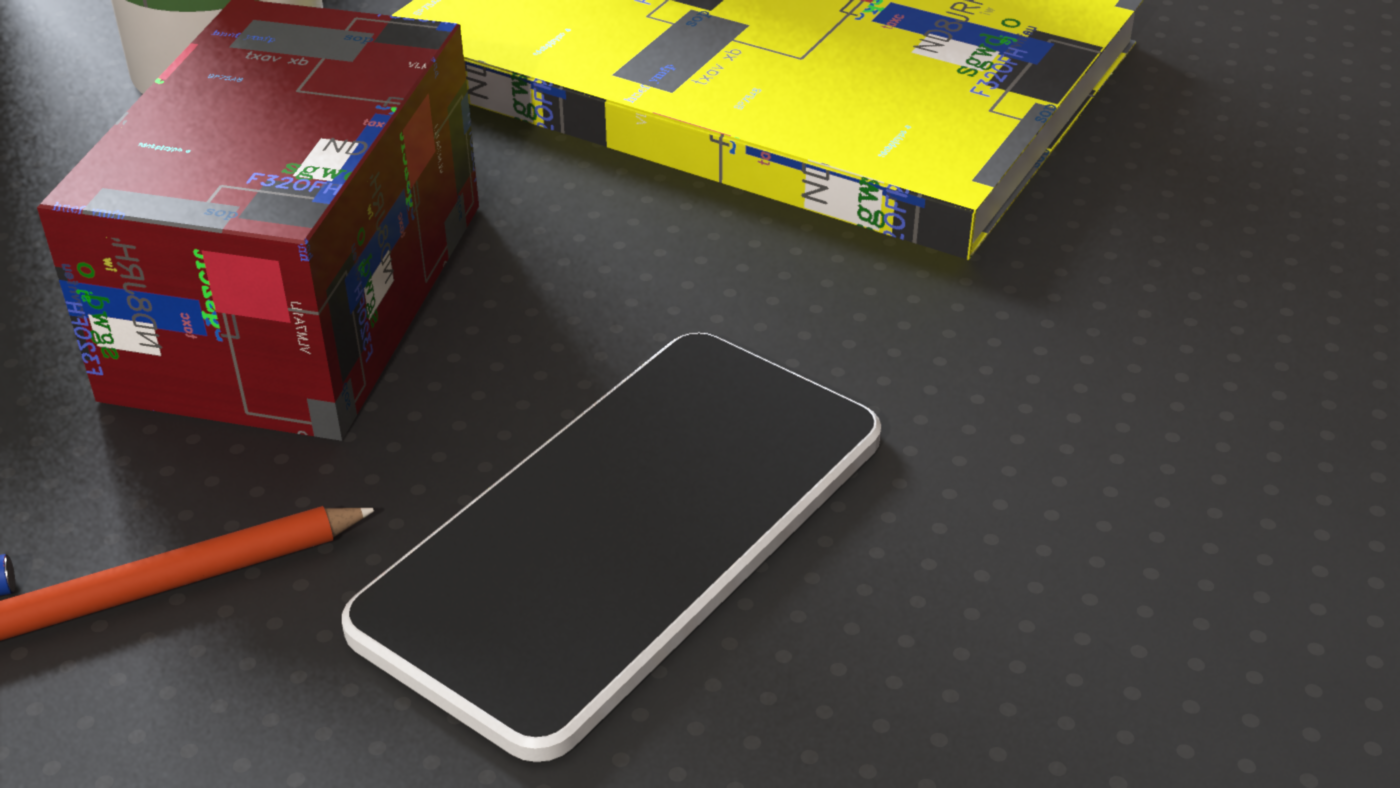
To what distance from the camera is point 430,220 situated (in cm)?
53.8

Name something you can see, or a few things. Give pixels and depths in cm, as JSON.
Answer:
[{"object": "phone", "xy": [609, 543], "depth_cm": 45.0}, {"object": "box", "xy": [268, 216], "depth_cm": 45.6}]

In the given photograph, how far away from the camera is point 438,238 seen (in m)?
0.548

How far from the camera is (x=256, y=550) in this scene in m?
0.450

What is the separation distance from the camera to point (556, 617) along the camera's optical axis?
0.430 metres

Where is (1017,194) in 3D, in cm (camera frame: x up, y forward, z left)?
(6.9, 58.8, -10.9)

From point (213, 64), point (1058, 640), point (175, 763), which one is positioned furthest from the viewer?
point (213, 64)

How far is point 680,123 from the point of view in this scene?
59.1 cm

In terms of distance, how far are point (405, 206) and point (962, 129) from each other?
19.5cm

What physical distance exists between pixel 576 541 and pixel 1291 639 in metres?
0.185

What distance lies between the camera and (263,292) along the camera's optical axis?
46.2cm

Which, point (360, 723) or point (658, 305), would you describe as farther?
point (658, 305)

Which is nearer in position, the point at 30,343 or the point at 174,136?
the point at 174,136

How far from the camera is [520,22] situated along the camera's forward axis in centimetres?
64.5

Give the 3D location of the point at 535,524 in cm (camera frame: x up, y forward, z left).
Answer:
(-3.5, 45.5, 4.4)

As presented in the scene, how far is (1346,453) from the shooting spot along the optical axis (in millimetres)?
488

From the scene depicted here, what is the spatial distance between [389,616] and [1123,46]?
15.21 inches

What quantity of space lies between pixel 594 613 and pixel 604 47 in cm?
27.0
